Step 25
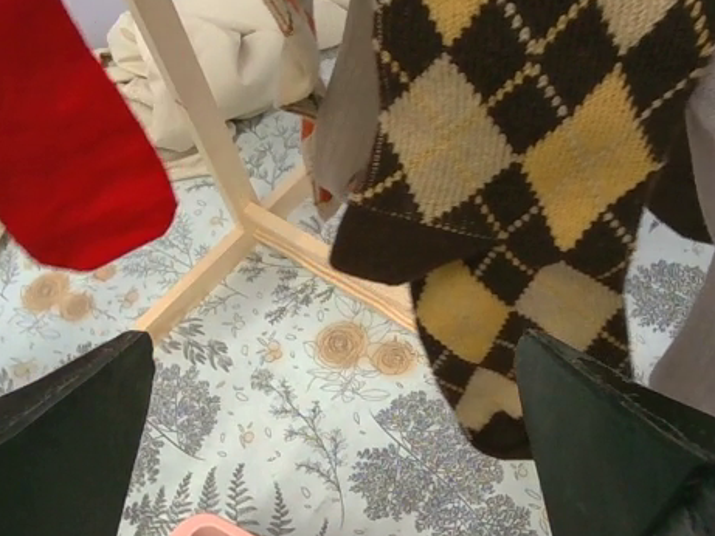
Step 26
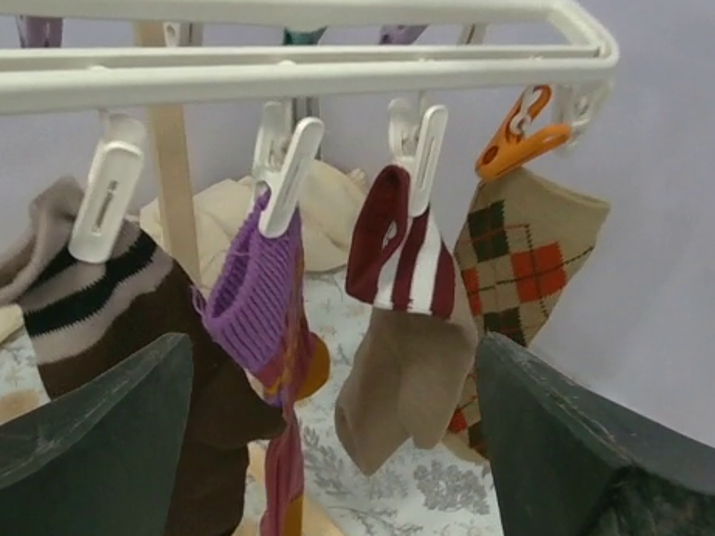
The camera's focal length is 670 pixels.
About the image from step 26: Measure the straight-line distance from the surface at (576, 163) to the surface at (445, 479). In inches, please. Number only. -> 13
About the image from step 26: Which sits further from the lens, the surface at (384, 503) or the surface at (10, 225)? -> surface at (10, 225)
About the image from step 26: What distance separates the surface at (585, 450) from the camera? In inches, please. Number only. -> 3
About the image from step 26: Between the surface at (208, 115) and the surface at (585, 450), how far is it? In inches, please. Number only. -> 33
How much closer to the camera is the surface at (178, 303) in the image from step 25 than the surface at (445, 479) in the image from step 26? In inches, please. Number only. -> 4
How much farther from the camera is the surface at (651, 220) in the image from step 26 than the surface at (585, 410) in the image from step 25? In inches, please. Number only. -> 19
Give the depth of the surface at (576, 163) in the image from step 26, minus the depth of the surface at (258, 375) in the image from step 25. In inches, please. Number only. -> 5
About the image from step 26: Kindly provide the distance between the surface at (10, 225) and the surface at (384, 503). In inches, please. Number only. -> 20
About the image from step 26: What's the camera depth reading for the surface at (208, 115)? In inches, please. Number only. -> 34
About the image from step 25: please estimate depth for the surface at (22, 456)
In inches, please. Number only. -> 3
